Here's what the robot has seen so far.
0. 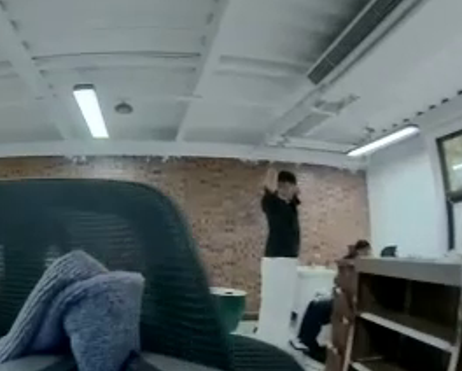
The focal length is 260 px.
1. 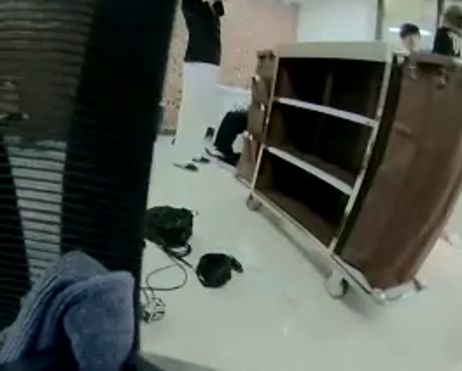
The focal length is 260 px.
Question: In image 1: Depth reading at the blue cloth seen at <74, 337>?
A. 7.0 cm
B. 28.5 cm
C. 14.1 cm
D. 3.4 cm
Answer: A

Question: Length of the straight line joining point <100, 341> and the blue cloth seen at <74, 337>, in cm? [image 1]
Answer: 1.0 cm

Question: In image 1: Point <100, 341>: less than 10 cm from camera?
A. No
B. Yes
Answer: B

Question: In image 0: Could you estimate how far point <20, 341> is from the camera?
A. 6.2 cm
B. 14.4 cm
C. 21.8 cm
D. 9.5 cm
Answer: A

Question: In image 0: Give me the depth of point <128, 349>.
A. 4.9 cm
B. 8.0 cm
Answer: B

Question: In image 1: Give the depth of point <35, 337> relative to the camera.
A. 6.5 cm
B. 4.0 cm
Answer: A

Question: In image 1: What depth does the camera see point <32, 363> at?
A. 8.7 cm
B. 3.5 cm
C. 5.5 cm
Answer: C

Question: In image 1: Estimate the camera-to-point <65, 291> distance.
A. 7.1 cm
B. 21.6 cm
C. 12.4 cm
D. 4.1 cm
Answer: A

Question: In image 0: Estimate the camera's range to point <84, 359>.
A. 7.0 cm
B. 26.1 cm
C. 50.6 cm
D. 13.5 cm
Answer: A

